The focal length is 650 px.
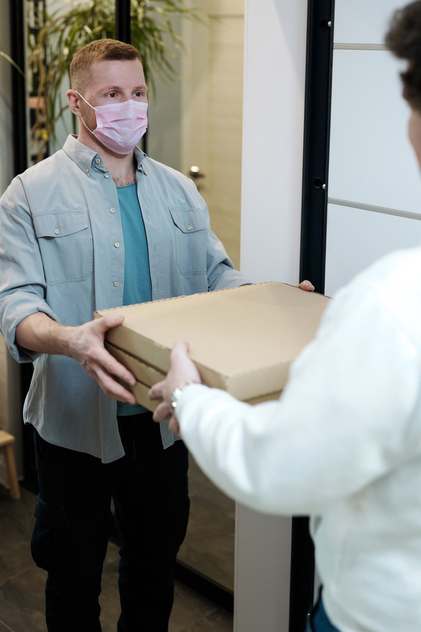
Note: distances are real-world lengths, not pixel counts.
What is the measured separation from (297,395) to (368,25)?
1012 mm

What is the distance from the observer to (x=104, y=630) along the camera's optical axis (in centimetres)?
215

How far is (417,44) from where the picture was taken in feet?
2.22

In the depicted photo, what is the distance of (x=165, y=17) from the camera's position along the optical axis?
91.7 inches

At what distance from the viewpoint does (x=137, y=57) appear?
157cm

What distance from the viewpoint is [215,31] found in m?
2.17

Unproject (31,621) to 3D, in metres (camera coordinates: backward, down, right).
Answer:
(-2.18, 1.03, -0.60)

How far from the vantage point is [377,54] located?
135 cm

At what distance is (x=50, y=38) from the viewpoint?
2.70m

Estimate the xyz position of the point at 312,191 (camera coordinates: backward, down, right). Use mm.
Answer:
(-1552, -297, 245)

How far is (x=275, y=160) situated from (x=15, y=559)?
1867 mm

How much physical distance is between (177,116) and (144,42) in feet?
0.96

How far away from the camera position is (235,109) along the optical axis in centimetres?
216

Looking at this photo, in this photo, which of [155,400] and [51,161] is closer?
[155,400]

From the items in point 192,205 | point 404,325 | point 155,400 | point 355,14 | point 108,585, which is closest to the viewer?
point 404,325

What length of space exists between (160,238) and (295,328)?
23.3 inches

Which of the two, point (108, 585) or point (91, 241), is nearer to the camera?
point (91, 241)

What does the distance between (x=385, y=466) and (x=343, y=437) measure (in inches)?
2.9

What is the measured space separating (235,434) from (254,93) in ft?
3.66

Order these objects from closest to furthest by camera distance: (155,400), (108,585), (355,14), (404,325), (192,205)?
(404,325) → (155,400) → (355,14) → (192,205) → (108,585)

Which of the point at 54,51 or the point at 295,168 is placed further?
the point at 54,51

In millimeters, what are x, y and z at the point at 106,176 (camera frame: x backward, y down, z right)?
(-1554, -335, -249)

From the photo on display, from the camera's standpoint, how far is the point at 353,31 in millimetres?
1385
